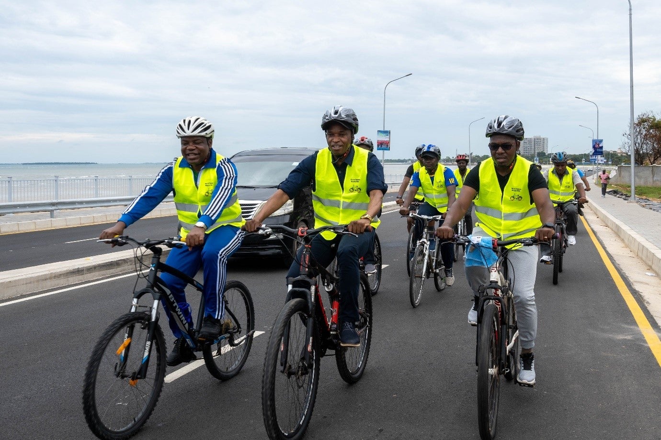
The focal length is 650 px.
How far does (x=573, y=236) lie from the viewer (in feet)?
37.6

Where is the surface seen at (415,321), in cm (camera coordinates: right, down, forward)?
(94, 112, 717)

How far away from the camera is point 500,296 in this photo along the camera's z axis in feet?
14.1

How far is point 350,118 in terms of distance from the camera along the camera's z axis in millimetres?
4648

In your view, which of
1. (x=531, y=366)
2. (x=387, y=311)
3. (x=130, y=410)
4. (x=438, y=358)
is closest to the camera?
(x=130, y=410)

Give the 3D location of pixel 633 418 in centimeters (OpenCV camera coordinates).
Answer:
(200, 131, 430)

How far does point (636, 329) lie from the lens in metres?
6.77

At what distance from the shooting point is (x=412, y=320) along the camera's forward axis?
23.7 feet

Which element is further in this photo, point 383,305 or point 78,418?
point 383,305

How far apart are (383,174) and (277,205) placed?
33.0 inches

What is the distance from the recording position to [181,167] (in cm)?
480

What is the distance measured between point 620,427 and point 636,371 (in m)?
1.33

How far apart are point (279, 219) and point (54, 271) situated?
3.44m

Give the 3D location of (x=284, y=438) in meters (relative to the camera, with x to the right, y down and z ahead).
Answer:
(-0.26, 1.24, 3.68)

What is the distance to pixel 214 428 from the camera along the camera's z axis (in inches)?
162

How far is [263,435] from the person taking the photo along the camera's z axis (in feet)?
13.2

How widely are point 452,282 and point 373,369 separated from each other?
4030 mm

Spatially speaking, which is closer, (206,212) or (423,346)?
(206,212)

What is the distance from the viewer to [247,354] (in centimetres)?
535

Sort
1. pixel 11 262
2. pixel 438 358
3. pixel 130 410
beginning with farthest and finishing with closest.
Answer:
1. pixel 11 262
2. pixel 438 358
3. pixel 130 410

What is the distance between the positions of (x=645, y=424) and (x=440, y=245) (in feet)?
15.5

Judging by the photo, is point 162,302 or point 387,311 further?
point 387,311

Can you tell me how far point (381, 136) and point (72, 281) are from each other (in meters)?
31.3
